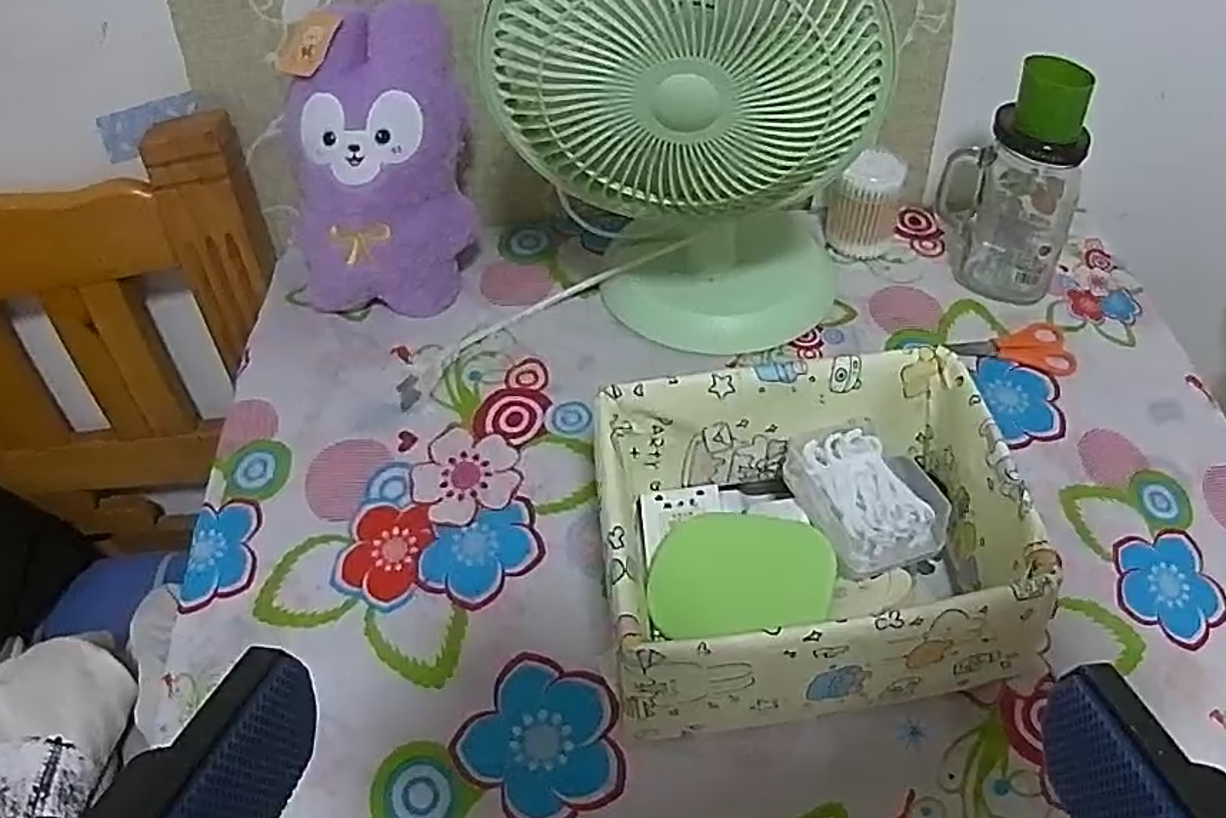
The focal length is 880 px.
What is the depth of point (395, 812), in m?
0.38
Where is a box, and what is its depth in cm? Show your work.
Position in the image: (716, 422)
Edges: (803, 359), (849, 708)
Size in the image = √((849 - 803)² + (708 - 359)²) = 352 px
Physical size ≈ 17.7 cm
Depth = focal length · physical size / size in the image = 880 · 17.7 / 352 = 44.2 cm
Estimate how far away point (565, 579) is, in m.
0.47
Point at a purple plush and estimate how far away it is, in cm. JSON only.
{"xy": [375, 132], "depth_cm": 54.7}
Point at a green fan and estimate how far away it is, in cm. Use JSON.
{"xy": [683, 55], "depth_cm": 39.5}
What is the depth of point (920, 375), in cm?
45.9
